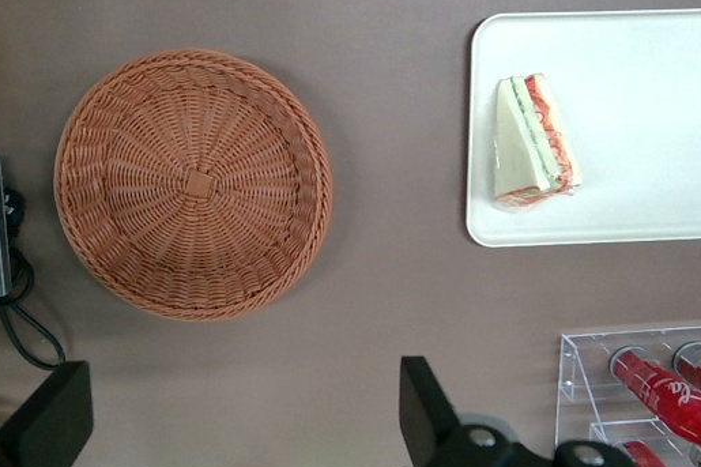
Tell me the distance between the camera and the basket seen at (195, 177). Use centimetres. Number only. 59.7
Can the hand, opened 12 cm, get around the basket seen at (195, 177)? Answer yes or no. No
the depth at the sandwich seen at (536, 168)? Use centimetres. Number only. 51.8
